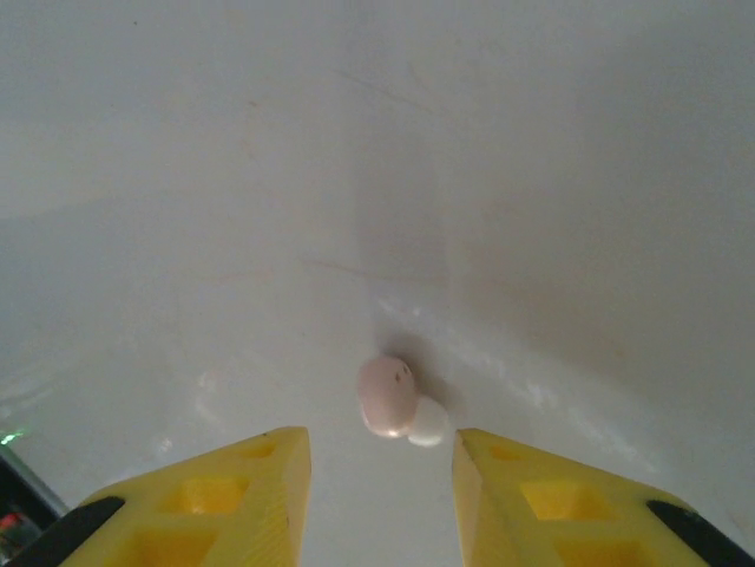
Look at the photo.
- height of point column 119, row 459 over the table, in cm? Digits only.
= 0.0
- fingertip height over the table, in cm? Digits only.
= 3.4
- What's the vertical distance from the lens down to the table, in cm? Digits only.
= 10.2
